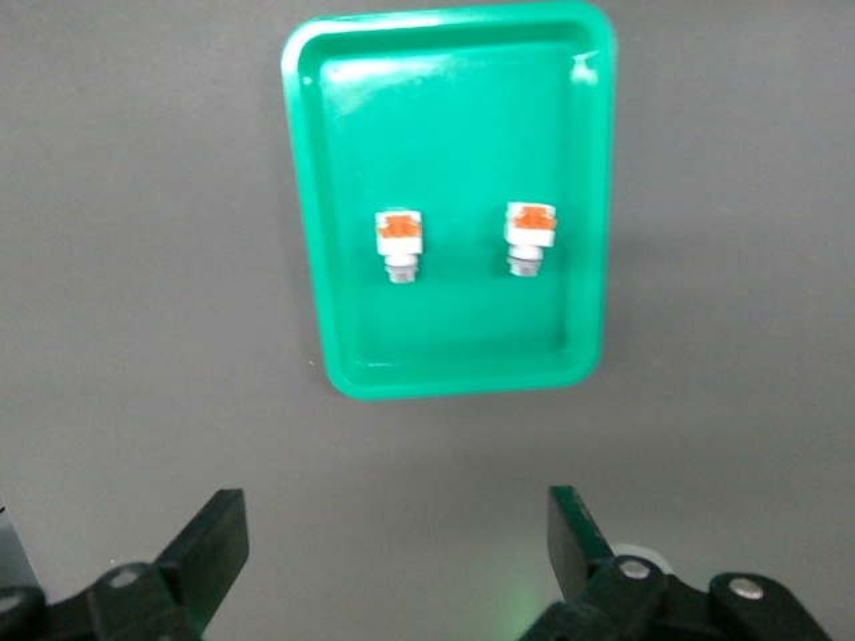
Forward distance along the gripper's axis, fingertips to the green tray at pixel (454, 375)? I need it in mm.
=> Roughly 348 millimeters ahead of the tips.
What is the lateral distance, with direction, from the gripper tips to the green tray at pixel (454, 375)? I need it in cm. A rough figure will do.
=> Maybe 3 centimeters right.
